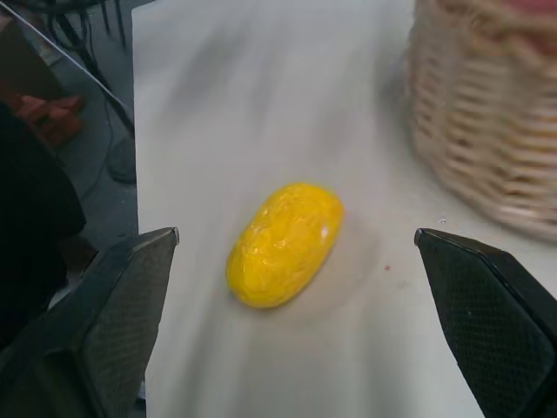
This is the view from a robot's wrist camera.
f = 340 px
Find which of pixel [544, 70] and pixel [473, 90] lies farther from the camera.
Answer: Pixel [473, 90] is further.
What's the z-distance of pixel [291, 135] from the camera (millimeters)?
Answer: Close to 284 millimeters.
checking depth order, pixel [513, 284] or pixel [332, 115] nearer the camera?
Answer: Pixel [513, 284] is closer to the camera.
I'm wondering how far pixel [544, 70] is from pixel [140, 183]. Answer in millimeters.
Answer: It comes to 270 millimeters.
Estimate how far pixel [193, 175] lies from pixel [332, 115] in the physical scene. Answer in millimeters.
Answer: Approximately 126 millimeters.
